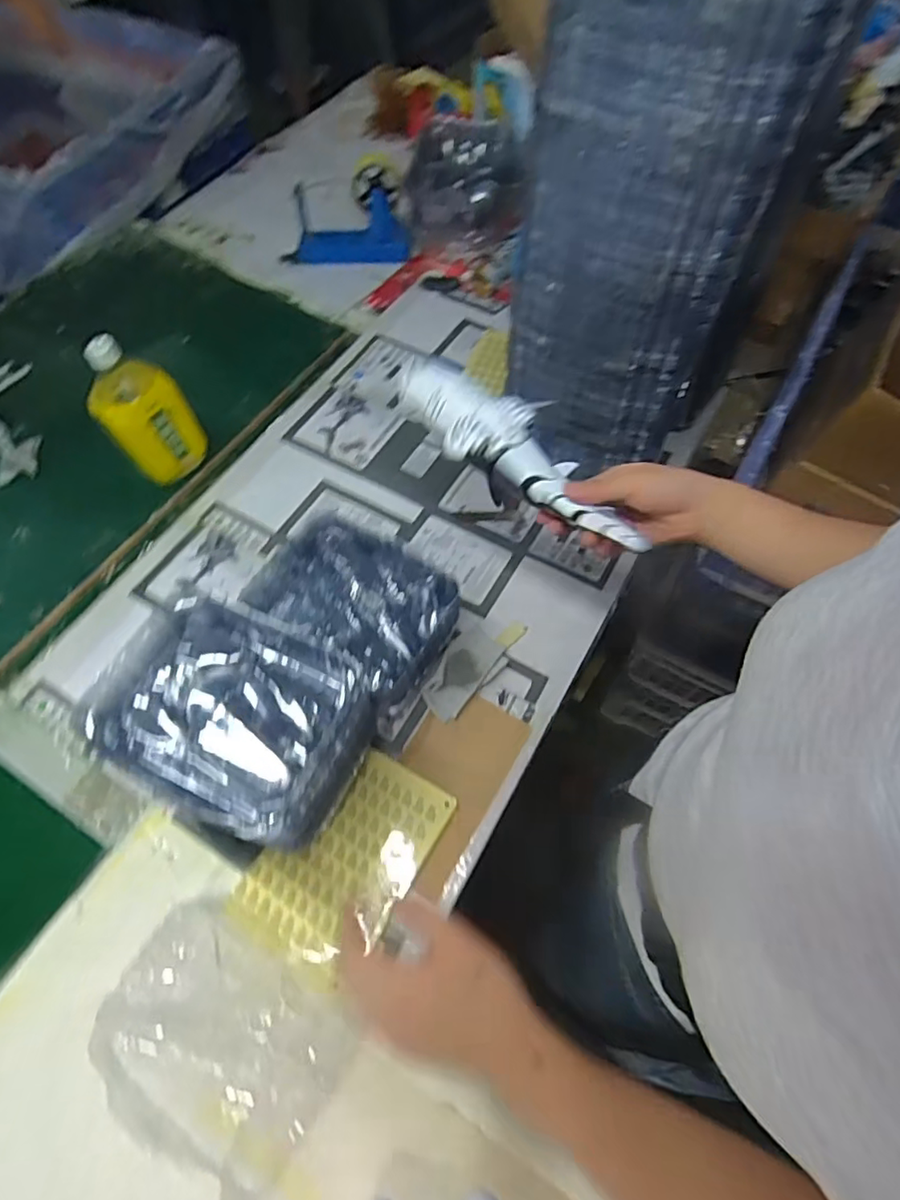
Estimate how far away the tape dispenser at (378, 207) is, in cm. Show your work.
Edges: (283, 257), (409, 257)
Real size ≈ 22.7 cm
Size in the image = 409 - 283 = 126 px
Focal length ≈ 580 px
Distance = focal length × real size / size in the image = 580 × 22.7 / 126 = 104.5 cm
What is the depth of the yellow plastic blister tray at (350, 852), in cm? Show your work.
Edges: (411, 771), (272, 951)
Real size ≈ 23.3 cm
Size in the image = √((411 - 272)² + (951 - 771)²) = 227 px
Distance = focal length × real size / size in the image = 580 × 23.3 / 227 = 59.5 cm
